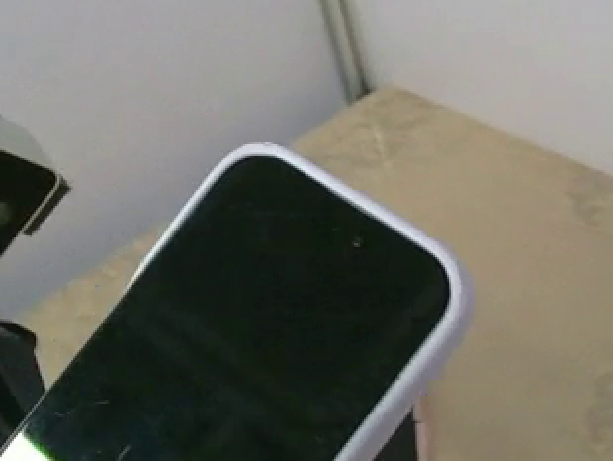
nearer item, pixel (329, 281) vs pixel (0, 62) = pixel (329, 281)
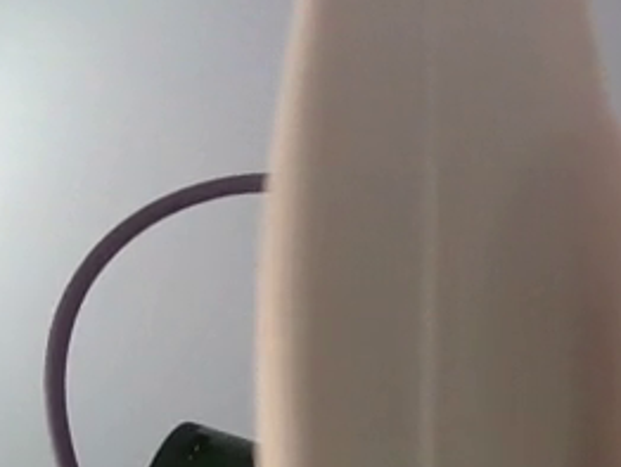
nearer item, pixel (209, 84) vs pixel (418, 439) = pixel (418, 439)
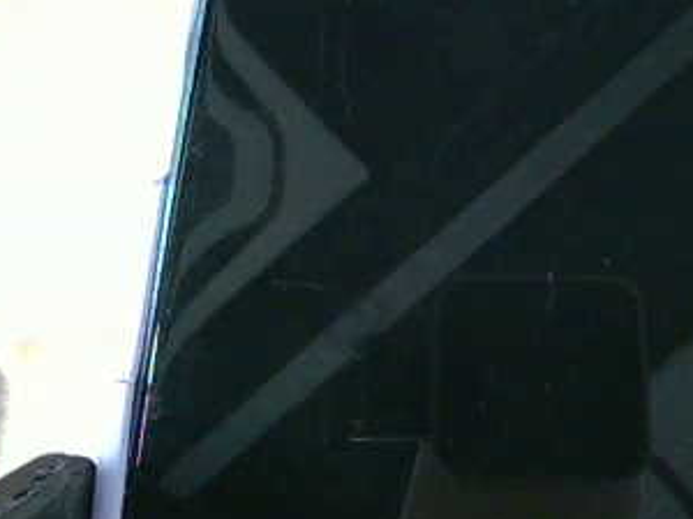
nearer item, pixel (15, 453) vs pixel (467, 457) = pixel (467, 457)
